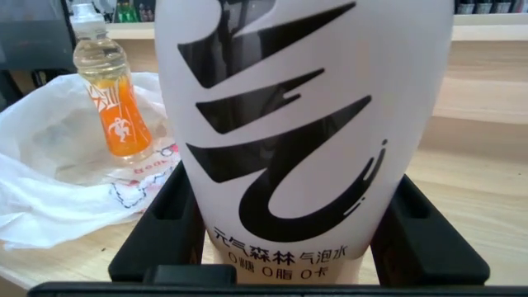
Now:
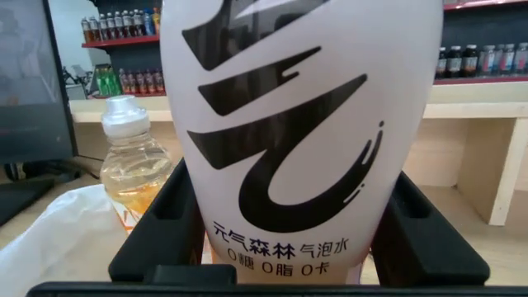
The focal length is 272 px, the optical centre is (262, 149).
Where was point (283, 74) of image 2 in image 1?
moved
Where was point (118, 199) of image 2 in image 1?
[81, 74]
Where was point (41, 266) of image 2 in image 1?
[42, 119]
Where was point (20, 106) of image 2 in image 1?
[34, 22]
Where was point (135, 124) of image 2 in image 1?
[87, 21]
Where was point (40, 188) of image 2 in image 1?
hidden
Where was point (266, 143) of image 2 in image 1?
moved
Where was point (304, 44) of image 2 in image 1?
moved
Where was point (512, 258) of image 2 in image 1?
hidden
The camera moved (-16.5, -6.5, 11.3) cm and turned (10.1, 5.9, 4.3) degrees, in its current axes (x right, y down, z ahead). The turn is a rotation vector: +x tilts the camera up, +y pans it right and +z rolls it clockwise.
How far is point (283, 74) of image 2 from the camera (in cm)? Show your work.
Same point in image 1: it moved, so can't triangulate
Depth ~ 5.1 cm
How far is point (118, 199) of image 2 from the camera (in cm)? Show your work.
Same point in image 1: (81, 74)
Lens distortion: small
Corrected for the turn = (81, 74) rotated by (-10.1, -5.9, -4.3) degrees = (40, 135)
Shift in x = 40 - 118 = -78 px
Pixels from centre = 40 - 262 = -222 px
Depth = (focal length * move right - pixels from centre * move ahead) / shift = (272 * (-16.5) - (-222) * 11.3) / (-78) = (-4488 - (-2508.6)) / (-78) = -1979.4 / (-78) = 25.4 cm
